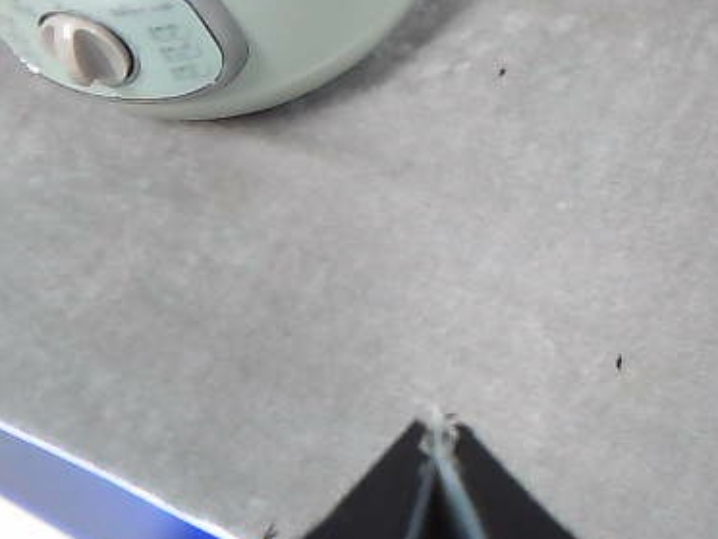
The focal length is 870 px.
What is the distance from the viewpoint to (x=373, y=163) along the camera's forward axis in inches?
16.83

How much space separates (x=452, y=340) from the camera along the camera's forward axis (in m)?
0.38

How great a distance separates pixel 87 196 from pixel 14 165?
0.05m

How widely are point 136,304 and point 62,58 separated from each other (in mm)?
115

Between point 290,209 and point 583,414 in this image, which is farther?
point 290,209

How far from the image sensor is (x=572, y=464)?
34.2 centimetres

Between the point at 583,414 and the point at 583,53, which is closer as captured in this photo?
the point at 583,414

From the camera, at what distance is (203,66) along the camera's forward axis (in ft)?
1.27

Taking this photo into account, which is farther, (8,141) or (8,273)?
(8,141)

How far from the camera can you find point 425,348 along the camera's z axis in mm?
379

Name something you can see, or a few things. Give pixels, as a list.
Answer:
- blue strip (27, 458)

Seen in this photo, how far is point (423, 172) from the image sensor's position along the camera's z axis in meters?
0.42

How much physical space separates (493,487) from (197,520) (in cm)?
28.9

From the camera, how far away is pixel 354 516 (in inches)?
3.83

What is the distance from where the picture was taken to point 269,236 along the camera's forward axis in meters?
0.42

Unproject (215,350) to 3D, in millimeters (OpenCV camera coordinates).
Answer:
(-65, 37, 403)

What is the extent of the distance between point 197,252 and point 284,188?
5.2 cm

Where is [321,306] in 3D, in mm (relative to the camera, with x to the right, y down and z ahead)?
(-17, 17, 400)
